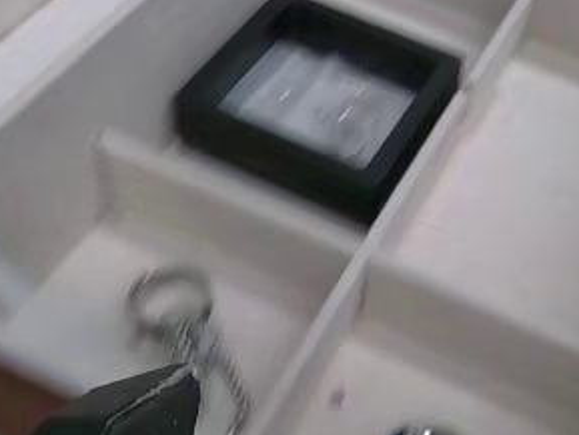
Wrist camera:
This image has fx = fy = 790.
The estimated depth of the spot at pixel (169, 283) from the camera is 216 millimeters.
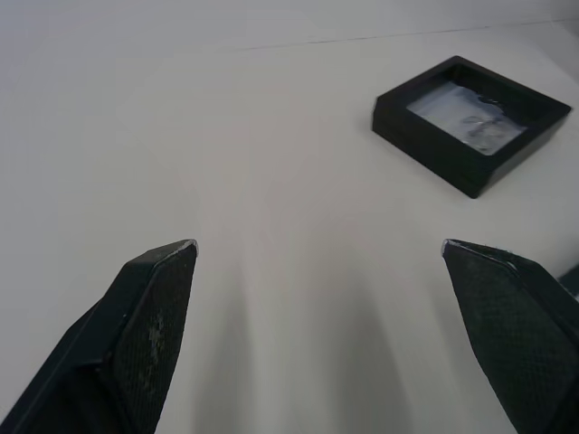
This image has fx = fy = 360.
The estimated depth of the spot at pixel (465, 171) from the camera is 159 millimeters.
